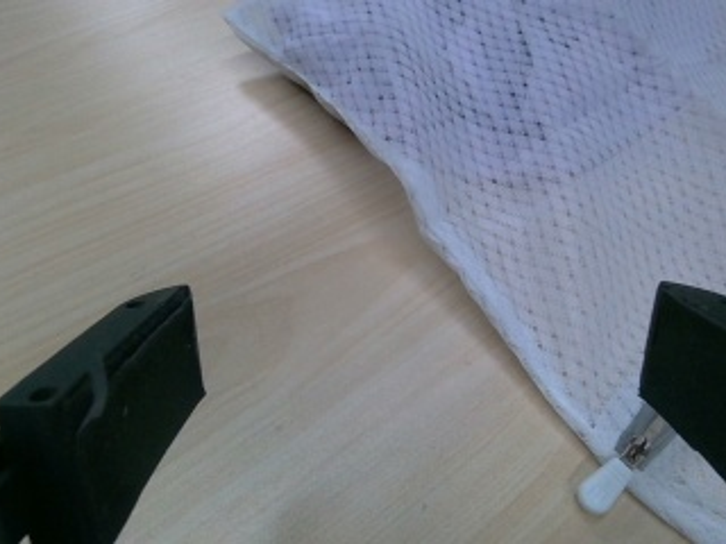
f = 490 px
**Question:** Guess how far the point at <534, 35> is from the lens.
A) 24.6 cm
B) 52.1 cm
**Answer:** A

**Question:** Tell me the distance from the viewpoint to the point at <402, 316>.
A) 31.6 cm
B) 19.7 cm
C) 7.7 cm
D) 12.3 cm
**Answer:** B

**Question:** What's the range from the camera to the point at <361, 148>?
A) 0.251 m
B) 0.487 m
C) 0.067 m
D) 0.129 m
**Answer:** A

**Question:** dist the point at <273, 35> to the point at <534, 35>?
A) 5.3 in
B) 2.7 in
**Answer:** A

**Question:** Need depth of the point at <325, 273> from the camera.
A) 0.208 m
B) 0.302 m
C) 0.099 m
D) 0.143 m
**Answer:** A

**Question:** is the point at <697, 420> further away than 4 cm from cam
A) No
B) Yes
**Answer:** B

